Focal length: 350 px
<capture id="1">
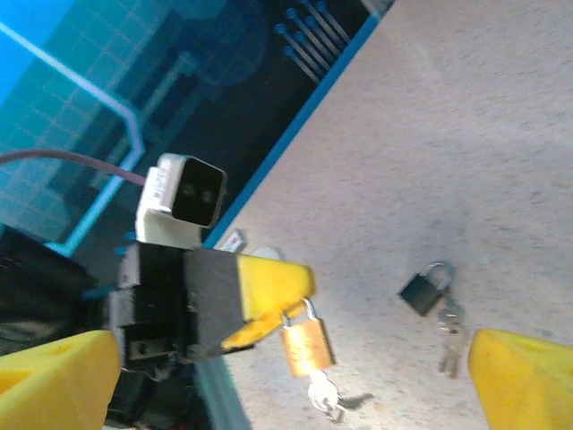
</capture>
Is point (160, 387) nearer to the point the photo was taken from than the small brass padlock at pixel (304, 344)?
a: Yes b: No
b
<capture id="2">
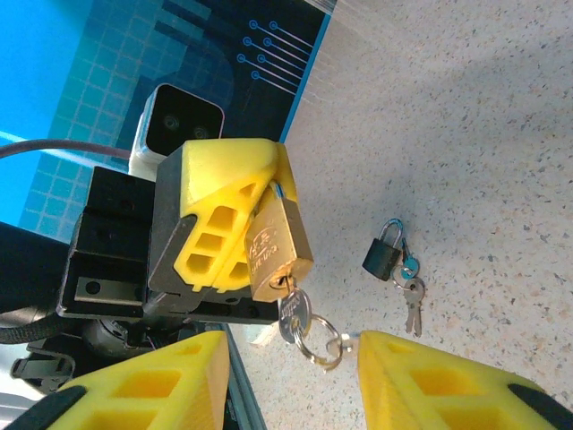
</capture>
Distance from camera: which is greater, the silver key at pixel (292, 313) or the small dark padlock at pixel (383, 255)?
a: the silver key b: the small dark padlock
b
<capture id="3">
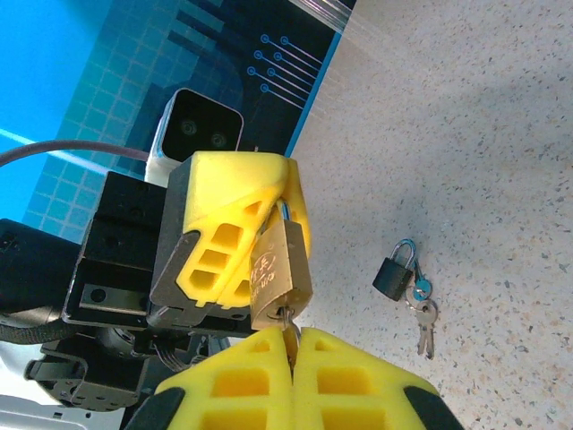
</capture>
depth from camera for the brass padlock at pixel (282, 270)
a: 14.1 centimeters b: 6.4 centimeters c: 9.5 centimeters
c
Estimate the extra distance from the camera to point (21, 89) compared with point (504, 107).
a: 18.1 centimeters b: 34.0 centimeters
b
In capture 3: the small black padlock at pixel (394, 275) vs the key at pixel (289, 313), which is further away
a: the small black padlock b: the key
a
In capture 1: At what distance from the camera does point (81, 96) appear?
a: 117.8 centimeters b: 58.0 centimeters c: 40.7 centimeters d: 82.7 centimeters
b
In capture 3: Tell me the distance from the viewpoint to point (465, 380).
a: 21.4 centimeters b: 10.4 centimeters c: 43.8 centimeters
a
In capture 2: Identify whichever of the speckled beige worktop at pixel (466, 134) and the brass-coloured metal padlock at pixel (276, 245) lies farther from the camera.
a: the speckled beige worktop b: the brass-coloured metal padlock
a
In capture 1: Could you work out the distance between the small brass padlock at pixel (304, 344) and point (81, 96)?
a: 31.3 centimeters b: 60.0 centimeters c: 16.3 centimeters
b
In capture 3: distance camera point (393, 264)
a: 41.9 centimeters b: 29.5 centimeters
b
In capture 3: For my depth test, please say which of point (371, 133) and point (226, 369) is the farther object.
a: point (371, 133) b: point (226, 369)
a
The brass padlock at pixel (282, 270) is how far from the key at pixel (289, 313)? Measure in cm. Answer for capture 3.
1.2 centimeters.
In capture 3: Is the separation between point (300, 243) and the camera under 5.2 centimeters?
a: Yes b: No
b
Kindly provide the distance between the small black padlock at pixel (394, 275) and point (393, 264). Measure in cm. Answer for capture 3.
1.0 centimeters.
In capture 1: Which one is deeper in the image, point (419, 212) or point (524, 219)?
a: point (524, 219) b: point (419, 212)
b
